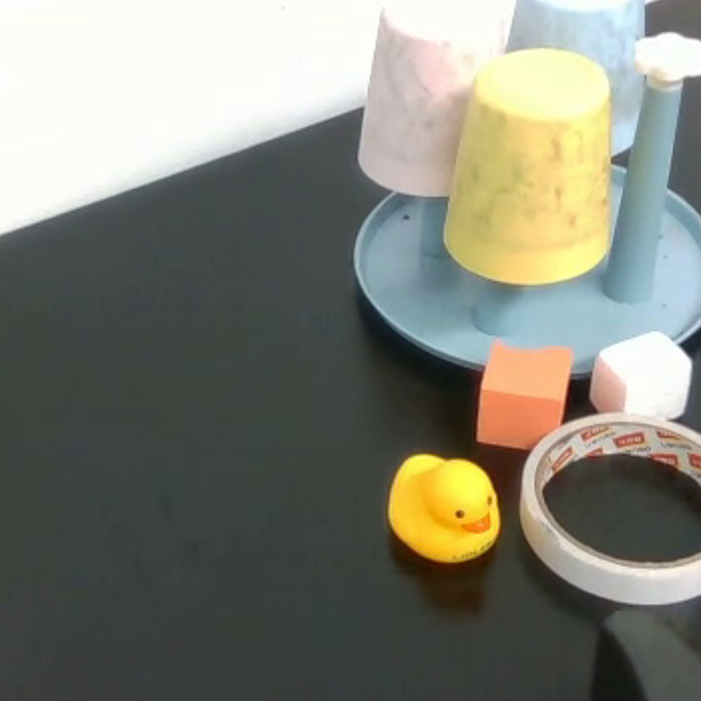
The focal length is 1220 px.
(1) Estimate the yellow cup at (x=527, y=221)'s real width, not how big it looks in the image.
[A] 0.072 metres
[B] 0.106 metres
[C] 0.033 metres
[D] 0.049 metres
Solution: A
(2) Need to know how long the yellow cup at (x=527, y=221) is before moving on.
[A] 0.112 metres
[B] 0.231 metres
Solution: A
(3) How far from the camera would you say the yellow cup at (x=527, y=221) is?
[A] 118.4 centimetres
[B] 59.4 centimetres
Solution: B
